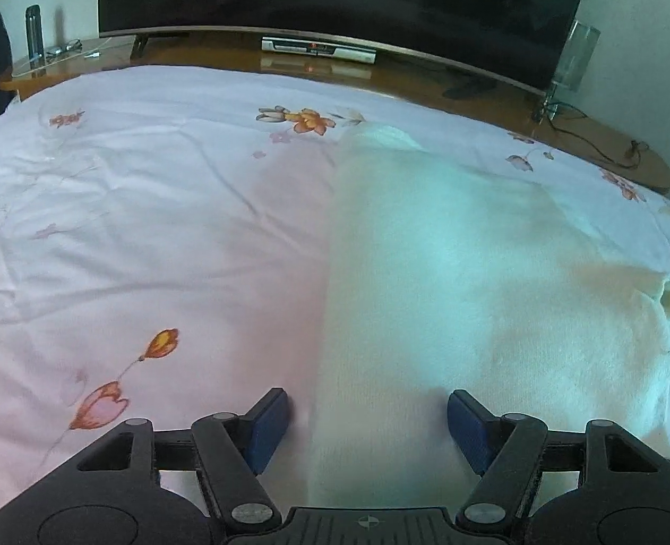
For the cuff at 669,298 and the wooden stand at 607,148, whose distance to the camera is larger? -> the wooden stand
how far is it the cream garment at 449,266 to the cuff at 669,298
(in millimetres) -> about 131 millimetres
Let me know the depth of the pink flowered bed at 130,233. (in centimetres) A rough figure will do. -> about 21 centimetres
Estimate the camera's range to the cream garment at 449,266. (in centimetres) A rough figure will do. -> about 17 centimetres
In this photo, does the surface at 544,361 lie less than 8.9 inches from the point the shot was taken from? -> yes
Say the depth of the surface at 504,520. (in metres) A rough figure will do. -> about 0.05 metres
